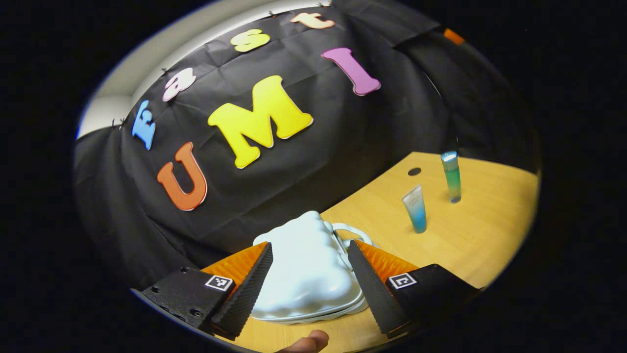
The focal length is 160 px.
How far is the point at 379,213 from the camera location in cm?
42.1

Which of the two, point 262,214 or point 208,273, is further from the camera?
point 262,214

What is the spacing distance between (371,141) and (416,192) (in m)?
0.386

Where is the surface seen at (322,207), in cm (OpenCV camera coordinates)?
(3.5, 12.8, 58.4)

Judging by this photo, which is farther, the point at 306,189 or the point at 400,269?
the point at 306,189

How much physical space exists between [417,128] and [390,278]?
27.56 inches

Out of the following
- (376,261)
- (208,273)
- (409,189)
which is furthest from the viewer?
(409,189)

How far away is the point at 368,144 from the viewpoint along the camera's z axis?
55.0 centimetres

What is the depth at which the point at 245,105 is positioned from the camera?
0.479 m

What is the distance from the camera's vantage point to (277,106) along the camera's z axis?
49.1 cm

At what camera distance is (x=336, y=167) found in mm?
557

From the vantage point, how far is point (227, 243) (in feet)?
1.883

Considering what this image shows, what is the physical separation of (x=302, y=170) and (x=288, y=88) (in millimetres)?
360

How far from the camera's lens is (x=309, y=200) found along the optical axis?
1.874ft

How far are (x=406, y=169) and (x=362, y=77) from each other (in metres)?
0.461

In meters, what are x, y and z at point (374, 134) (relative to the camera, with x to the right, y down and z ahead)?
(0.238, -0.193, 0.544)

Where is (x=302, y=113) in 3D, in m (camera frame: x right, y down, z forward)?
(-0.035, -0.257, 0.504)

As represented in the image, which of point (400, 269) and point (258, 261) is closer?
point (400, 269)

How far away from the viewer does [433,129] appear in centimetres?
52.2

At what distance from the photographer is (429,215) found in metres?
0.293

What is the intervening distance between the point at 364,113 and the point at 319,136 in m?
0.207

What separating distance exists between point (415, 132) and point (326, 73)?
465mm

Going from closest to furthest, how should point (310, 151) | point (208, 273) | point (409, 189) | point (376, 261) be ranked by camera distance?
point (208, 273) < point (376, 261) < point (409, 189) < point (310, 151)
